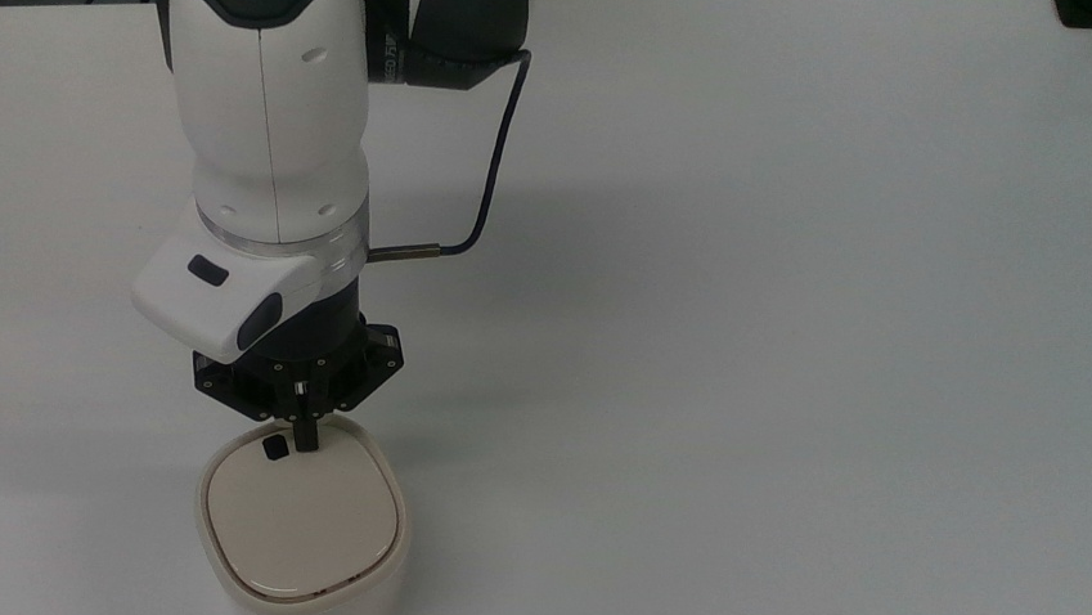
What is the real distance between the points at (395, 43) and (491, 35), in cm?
4.7
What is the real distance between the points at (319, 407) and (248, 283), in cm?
17.4
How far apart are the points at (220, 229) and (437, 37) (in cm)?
14.0
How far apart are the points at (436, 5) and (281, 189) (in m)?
0.12
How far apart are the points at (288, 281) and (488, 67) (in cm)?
14.8
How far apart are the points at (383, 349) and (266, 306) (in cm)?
14.6
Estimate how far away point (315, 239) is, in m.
0.55
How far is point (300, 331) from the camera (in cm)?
61.6
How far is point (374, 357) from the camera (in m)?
0.70
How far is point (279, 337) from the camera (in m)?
0.62
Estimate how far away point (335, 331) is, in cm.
62.9
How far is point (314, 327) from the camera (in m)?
0.62
